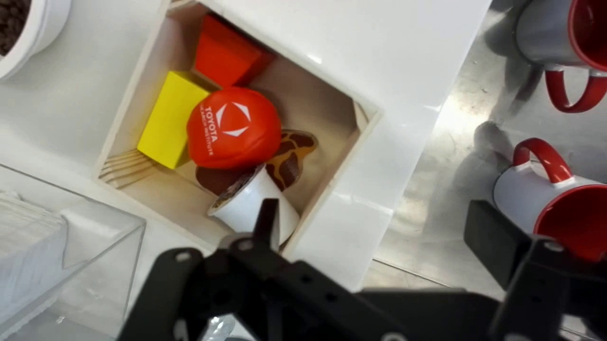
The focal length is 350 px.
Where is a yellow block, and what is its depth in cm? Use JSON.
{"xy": [171, 119], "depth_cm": 24.5}
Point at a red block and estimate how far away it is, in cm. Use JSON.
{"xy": [230, 52], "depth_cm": 23.4}
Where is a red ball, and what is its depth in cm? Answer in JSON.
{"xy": [232, 127], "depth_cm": 21.9}
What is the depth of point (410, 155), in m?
0.25
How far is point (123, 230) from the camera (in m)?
0.28
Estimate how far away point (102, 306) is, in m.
0.33
